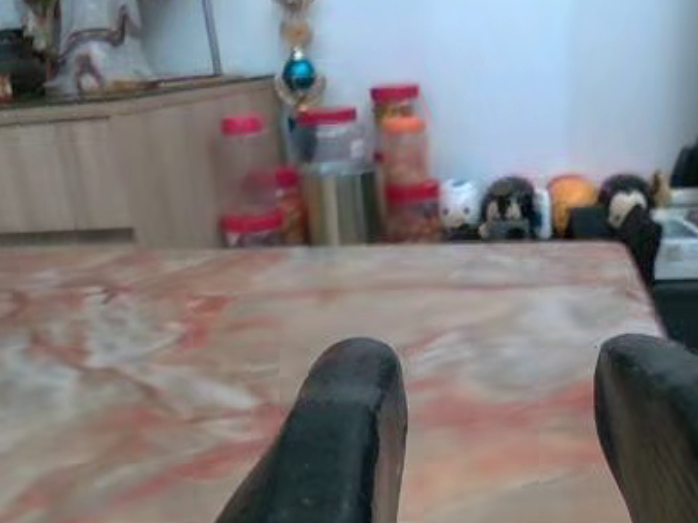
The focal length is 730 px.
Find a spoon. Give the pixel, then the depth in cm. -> Not in this picture
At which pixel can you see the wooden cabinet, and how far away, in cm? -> <26, 184>, 106 cm
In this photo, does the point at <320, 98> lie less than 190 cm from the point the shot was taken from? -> Yes
